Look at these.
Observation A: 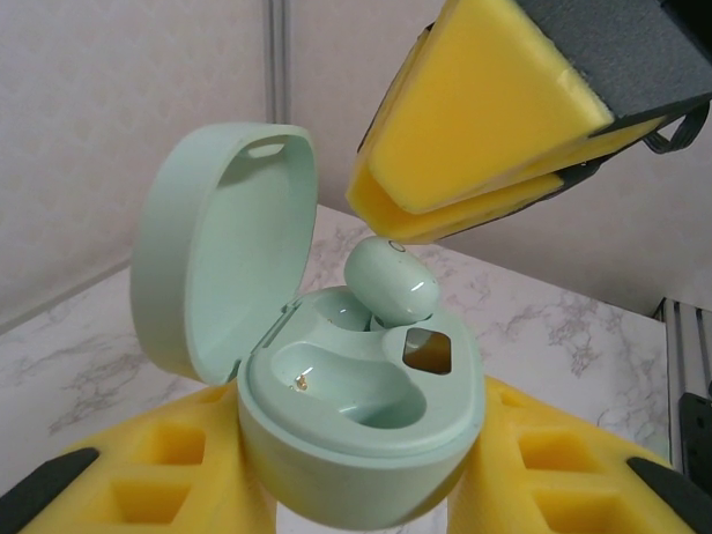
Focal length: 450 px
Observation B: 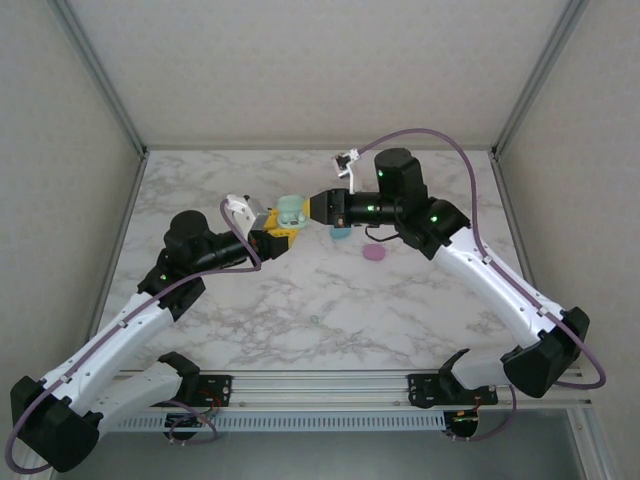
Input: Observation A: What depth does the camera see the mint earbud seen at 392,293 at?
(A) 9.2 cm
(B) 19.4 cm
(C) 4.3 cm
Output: (A)
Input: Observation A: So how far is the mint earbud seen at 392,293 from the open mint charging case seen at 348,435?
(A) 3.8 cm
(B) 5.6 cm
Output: (A)
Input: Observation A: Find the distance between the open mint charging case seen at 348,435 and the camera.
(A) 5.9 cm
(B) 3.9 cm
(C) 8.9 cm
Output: (A)
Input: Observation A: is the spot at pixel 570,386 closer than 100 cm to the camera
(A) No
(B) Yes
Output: (B)
